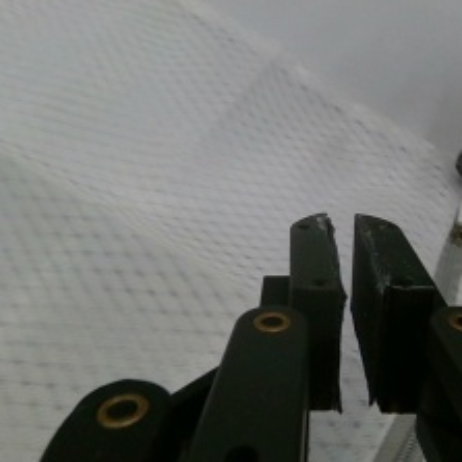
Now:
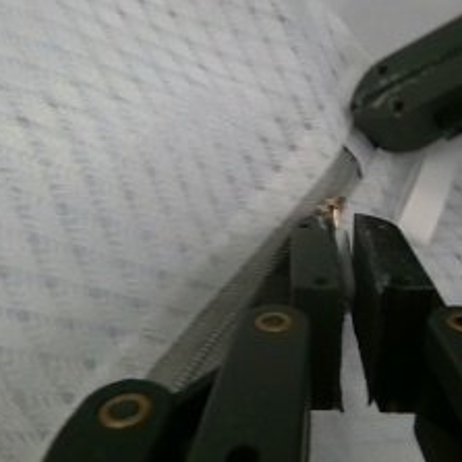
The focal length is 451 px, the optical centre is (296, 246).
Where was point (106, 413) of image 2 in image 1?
on the gripper
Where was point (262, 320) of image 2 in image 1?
on the gripper
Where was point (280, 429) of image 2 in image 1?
on the gripper
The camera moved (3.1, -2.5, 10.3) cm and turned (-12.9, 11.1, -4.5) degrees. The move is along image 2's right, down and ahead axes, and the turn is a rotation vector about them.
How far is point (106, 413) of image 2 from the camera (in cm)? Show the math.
Same point in image 1: it moves with the camera, so can't triangulate
Estimated depth ≈ 5.6 cm
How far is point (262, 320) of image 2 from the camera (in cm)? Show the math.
Same point in image 1: it moves with the camera, so can't triangulate
Estimated depth ≈ 7.1 cm
